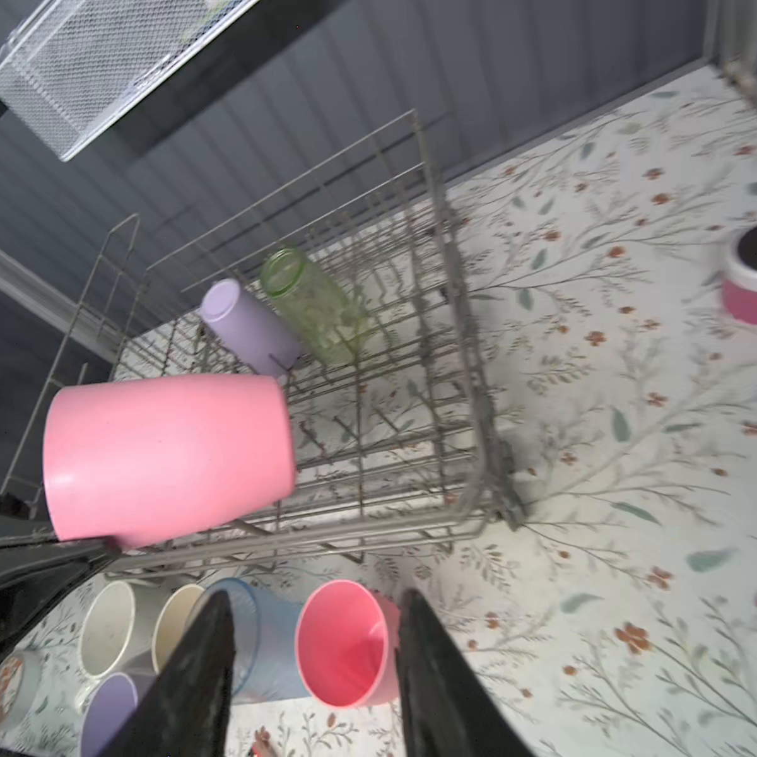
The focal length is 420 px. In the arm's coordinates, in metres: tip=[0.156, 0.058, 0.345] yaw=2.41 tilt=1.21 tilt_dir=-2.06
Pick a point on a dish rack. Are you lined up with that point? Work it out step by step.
Dish rack: at (402, 455)
Where the gripper would land if lowered vertically: (548, 690)
Offset right in the image ≈ -0.087 m
Offset up in the image ≈ 0.208 m
Image right, in the arm's axes = (cos(yaw), sin(yaw)) = (cos(2.41), sin(2.41)) = (-0.744, 0.668)
Image up, in the arm's axes = (-sin(yaw), cos(yaw)) = (-0.668, -0.744)
Move = offset right × image right + offset up × image up = -0.087 × (-0.744, 0.668) + 0.208 × (-0.668, -0.744) = (-0.074, -0.213) m
Goal = tip + move = (0.156, 0.058) + (-0.074, -0.213) = (0.082, -0.155) m
Length of the move = √((-0.074)² + (-0.213)²) = 0.225 m
Lined up (within 0.02 m)? 0.225 ≥ 0.02, so no
